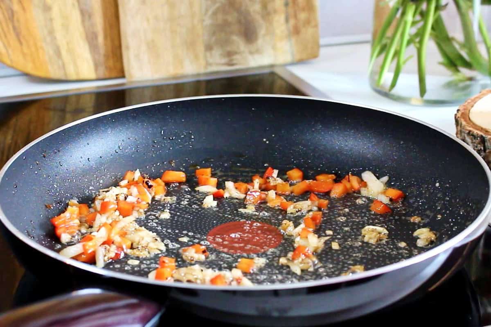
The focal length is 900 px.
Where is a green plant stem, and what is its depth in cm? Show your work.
Position in the image: (390, 50)
Edges: (378, 86), (403, 9)
Span in the image = √((403 − 378)² + (86 − 9)²) = 81 px
True span ≈ 7.0 cm
Depth = focal length × true span / span in the image = 900 × 7.0 / 81 = 77.8 cm
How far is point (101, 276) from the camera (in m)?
0.473
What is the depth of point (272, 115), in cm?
72.5
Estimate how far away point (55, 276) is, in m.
0.498
